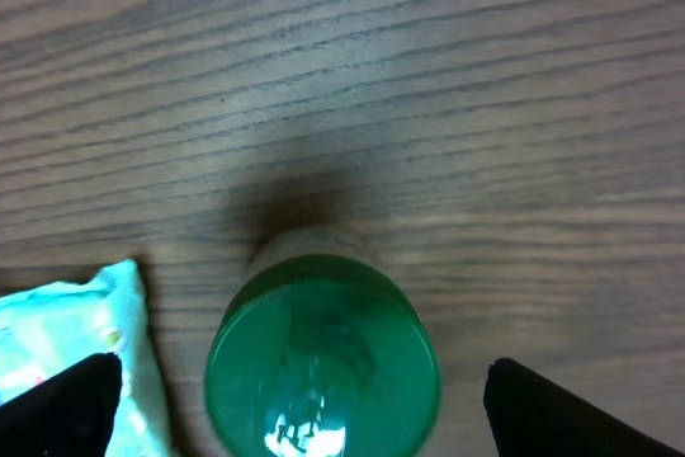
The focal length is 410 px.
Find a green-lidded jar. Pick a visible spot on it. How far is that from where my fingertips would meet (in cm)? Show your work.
Where the fingertips would meet: pixel (305, 378), depth: about 9.5 cm
Green-lidded jar: pixel (325, 385), depth: about 10.5 cm
Ahead = object depth - fingertip depth = 10.5 - 9.5 = 1.0 cm
Right of the fingertips: about 0.5 cm
Down from the fingertips: about 0.6 cm
Total distance = sqrt(ahead^2 + right^2 + down^2) = sqrt(1.0^2 + 0.5^2 + 0.6^2) = 1.3 cm
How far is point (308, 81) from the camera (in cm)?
17.9
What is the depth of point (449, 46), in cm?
17.6
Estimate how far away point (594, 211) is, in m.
0.187
